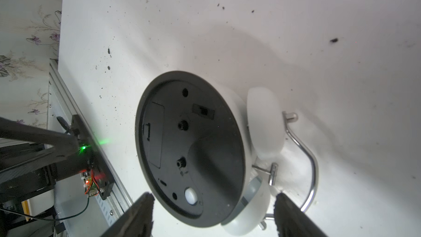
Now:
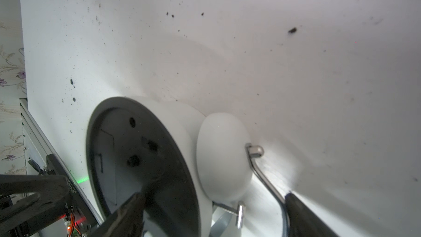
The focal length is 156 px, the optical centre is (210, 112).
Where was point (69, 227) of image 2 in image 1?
[87, 181]
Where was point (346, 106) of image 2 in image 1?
[368, 111]
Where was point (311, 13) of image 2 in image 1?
[354, 28]
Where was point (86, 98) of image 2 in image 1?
[122, 68]
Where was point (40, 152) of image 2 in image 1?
[64, 111]
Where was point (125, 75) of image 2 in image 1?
[165, 53]
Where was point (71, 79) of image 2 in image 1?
[109, 49]
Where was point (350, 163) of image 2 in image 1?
[362, 158]
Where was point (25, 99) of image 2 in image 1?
[56, 60]
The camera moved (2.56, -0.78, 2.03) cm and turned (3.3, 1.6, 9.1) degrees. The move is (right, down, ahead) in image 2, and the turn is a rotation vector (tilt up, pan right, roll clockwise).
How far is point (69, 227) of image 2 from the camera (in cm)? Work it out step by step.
Match in image 1: (87, 181)
Lens distortion: small, but non-square pixels can throw off triangulation
Depth by eye ≈ 31.3 cm
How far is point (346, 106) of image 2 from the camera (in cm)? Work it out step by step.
Match in image 1: (368, 111)
Lens distortion: small
Corrected for the turn = (368, 111) rotated by (-3.3, -1.6, -9.1) degrees = (358, 96)
Disparity in x = 358 - 346 = 12 px
Pixels from centre = 358 - 210 = 148 px
Depth = (focal length * move right - pixels from centre * move ahead) / disparity = (156 * 2.56 - 148 * 2.03) / 12 = (399.36 - 300.44) / 12 = 98.92 / 12 = 8.2 cm
